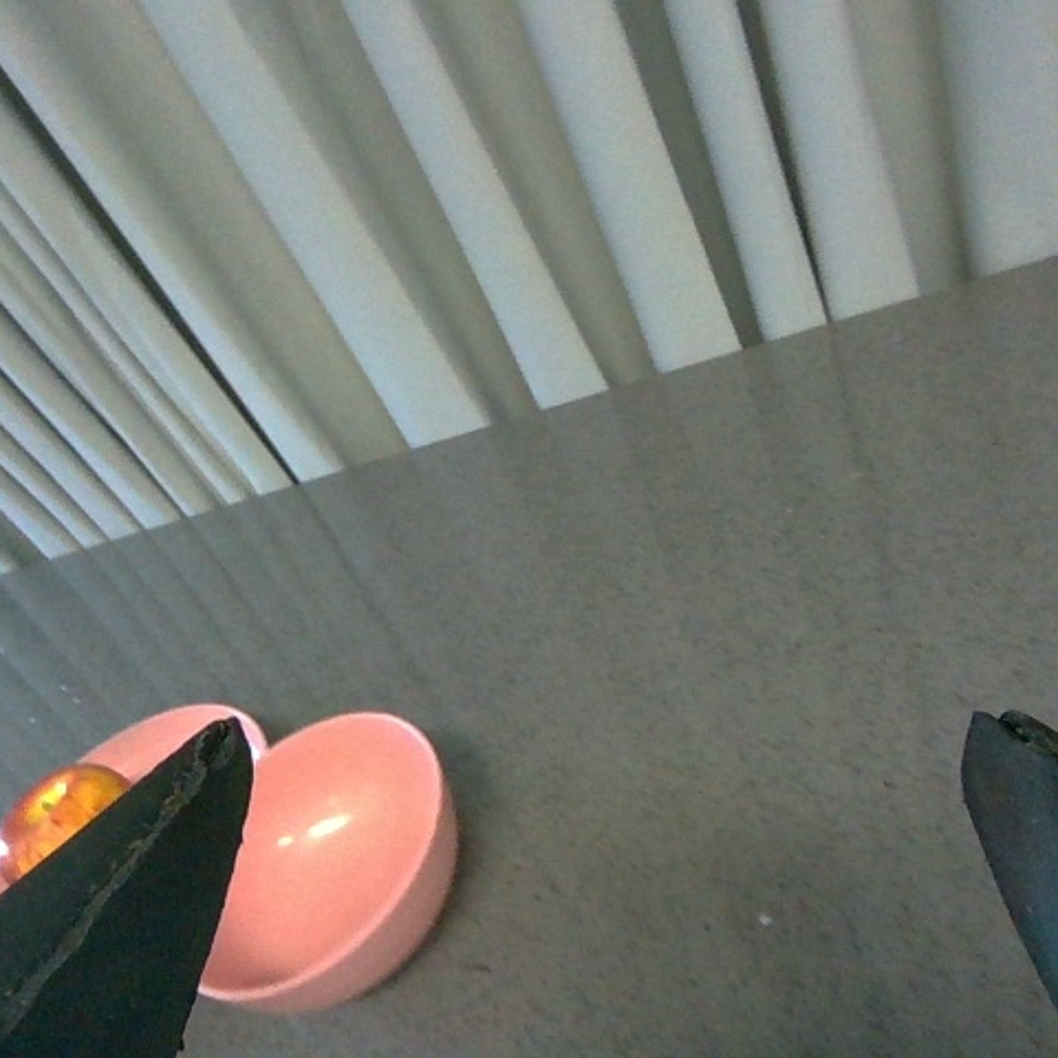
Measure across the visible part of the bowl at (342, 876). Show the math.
Physical size ~ 12.4 cm
Opposite edges: (306, 1011), (381, 714)
Size in pixels = sqrt((381 - 306)**2 + (1011 - 714)**2) = 306 px
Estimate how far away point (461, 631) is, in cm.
52.1
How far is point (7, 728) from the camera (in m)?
0.67
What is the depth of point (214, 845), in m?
0.09
